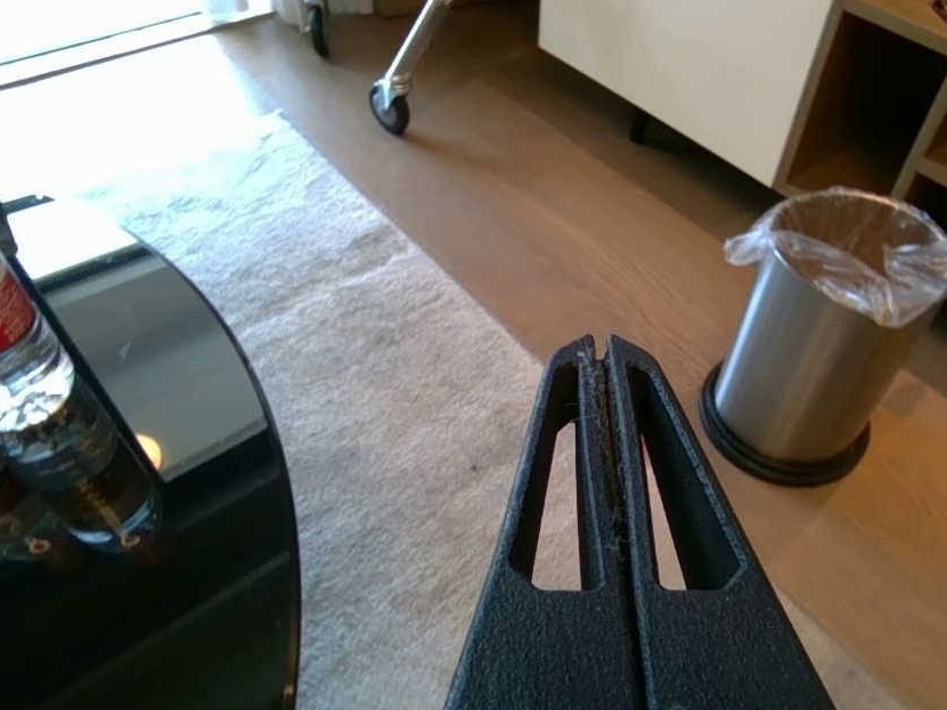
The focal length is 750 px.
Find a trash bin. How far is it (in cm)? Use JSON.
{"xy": [815, 356], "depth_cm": 81.6}
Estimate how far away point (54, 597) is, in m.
0.36
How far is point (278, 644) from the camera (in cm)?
35.3
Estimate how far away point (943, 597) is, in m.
0.87
